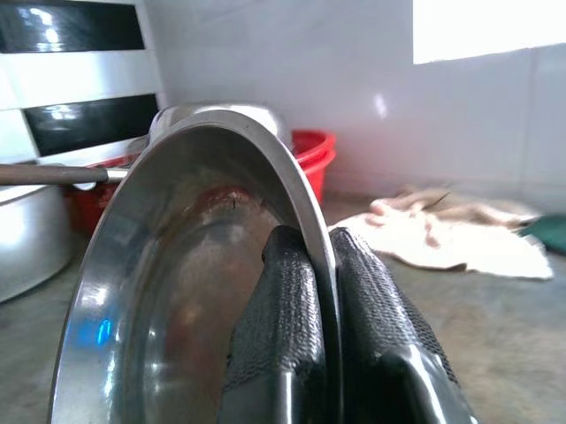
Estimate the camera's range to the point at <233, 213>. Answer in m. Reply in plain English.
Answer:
Approximately 0.163 meters.
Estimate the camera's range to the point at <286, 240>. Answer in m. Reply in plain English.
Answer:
Approximately 0.084 meters.
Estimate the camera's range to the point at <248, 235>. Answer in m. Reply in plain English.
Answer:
Approximately 0.153 meters.
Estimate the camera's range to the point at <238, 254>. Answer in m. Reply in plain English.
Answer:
Approximately 0.157 meters.
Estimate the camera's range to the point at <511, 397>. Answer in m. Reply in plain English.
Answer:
Approximately 0.204 meters.
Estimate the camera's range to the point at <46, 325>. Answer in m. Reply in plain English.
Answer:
Approximately 0.352 meters.
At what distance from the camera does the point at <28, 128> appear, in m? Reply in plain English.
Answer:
It's 0.680 meters away.
